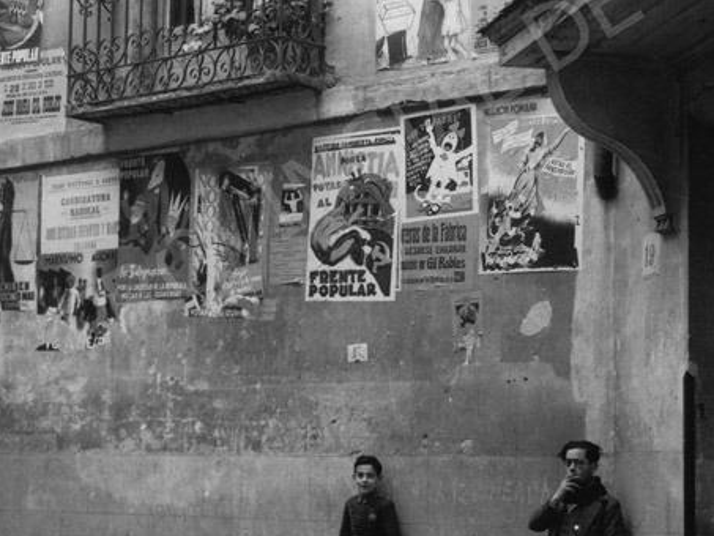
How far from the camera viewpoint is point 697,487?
29.8 ft

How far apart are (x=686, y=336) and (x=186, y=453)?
473 cm

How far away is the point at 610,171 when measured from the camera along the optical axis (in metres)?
10.3

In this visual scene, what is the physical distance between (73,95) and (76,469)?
2.97m

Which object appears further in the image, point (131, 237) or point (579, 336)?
point (131, 237)

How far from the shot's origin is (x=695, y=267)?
9.19 meters

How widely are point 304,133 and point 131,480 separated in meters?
3.04

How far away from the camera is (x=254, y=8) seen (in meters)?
12.2

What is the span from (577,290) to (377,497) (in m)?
1.94

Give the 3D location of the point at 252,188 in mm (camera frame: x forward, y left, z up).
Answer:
(12515, 772, 591)

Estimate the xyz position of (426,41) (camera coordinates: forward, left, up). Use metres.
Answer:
(11.62, -0.46, 1.54)

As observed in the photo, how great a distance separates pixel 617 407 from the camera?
10.2 meters

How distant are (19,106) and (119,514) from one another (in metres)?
3.58

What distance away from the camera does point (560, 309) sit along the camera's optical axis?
35.2ft

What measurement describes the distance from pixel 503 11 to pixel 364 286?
334cm

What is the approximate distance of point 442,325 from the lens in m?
11.3

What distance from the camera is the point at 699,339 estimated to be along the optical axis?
30.0 feet

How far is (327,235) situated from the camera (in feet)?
39.6

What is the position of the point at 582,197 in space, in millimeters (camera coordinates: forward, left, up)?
(10655, -1379, 432)

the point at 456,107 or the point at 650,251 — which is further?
the point at 456,107
